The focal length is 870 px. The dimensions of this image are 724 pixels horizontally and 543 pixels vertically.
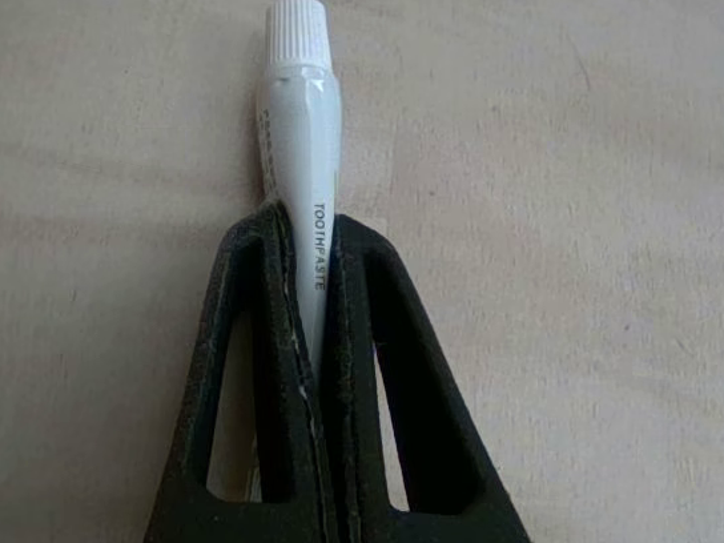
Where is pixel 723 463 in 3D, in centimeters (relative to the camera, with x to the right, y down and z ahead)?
(5.3, 2.9, 13.8)

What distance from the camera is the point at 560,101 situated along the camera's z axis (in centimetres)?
15.2

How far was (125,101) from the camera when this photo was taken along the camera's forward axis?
12.8 centimetres

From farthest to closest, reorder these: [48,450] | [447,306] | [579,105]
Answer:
[579,105]
[447,306]
[48,450]

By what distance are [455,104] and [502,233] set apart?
0.075 feet

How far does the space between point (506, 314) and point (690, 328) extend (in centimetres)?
3.1

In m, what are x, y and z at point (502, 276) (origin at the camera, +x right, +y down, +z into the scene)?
(0.021, 0.001, 0.137)

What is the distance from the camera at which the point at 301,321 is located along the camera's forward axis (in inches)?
4.30

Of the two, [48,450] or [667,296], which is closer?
[48,450]

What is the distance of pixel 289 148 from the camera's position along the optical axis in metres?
0.12

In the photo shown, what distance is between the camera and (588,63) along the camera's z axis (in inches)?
6.17

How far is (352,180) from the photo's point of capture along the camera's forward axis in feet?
0.44

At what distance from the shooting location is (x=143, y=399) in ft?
0.38

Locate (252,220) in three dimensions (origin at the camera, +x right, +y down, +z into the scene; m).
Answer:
(-0.015, -0.007, 0.117)

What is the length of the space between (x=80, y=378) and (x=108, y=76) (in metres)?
0.05

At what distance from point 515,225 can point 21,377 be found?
0.257 ft

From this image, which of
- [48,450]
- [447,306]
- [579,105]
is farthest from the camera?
[579,105]

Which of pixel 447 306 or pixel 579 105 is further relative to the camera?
pixel 579 105

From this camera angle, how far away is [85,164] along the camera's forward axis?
0.404 feet

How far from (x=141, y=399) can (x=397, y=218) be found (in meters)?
0.05

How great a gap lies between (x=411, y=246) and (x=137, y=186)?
0.138 ft

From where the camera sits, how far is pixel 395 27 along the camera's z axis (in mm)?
147

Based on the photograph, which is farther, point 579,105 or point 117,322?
point 579,105
